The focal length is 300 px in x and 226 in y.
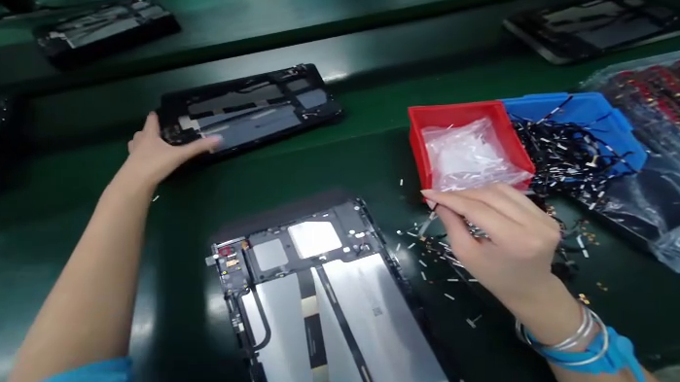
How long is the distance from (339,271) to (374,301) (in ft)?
0.14

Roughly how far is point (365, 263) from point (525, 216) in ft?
0.46

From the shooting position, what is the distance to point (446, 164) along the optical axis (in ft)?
1.05

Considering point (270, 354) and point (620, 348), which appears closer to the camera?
point (620, 348)

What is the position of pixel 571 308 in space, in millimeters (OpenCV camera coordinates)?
(163, 109, 218)

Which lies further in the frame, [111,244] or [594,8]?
[594,8]

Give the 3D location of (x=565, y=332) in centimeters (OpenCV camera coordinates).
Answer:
(16.0, 13.3, 22.2)

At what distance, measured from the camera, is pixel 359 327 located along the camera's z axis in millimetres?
258

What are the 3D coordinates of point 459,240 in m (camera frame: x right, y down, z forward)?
(0.086, 0.047, 0.218)

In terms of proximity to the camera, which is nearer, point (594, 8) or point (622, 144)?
point (622, 144)

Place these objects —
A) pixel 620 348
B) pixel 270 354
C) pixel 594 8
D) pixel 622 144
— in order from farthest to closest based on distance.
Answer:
pixel 594 8 > pixel 622 144 > pixel 270 354 > pixel 620 348

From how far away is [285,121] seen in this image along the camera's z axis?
1.332 feet

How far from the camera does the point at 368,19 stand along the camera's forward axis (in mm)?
544

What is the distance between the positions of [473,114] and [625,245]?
0.813ft

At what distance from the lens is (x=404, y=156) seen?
386 millimetres

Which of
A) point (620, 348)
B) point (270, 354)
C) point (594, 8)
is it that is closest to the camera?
point (620, 348)

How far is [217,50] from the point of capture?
541 millimetres

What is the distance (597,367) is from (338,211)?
0.24 metres

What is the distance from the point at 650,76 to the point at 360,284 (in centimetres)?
48.9

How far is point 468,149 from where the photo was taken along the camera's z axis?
34.2 cm

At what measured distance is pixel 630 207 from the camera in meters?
0.30

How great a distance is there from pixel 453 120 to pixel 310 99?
202 millimetres

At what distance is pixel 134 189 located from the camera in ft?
0.97
